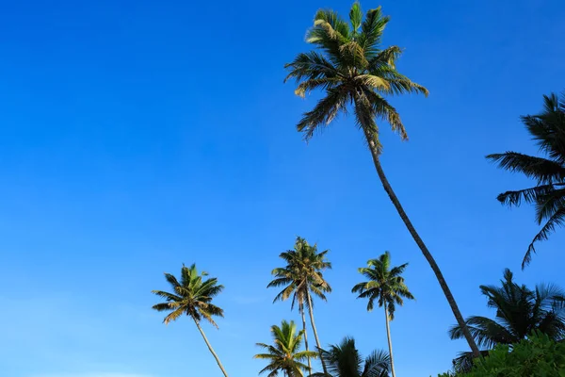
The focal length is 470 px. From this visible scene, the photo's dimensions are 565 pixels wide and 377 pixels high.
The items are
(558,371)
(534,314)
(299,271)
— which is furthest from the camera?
(299,271)

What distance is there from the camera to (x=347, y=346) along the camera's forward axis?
2320 cm

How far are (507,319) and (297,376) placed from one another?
2256 centimetres

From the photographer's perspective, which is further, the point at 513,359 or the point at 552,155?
the point at 552,155

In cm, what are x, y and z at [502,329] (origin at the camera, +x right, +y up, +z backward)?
(983, -630, -2122)

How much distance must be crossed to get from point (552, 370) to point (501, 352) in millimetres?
641

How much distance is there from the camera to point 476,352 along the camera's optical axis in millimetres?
16375

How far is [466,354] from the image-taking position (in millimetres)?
20812

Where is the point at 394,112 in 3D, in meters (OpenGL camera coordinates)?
(5.18, 3.52, -22.05)

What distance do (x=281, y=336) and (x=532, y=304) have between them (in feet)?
77.1

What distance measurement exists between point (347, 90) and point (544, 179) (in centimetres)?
893

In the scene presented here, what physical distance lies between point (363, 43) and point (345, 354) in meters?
14.8

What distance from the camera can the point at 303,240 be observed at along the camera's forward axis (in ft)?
151

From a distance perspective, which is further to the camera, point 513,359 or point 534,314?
point 534,314

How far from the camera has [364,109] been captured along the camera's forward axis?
21.6 metres

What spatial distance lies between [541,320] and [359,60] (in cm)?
1402

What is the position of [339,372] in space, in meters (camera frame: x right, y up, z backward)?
(2.78, -8.99, -23.17)

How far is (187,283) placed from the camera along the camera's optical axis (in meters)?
46.8

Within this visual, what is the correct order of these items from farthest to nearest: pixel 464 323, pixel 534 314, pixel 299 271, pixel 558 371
pixel 299 271 → pixel 534 314 → pixel 464 323 → pixel 558 371

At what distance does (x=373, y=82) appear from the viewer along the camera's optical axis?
1991 cm

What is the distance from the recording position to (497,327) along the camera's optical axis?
21.3 meters

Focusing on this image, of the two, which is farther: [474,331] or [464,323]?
[474,331]

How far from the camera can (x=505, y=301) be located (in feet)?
70.7
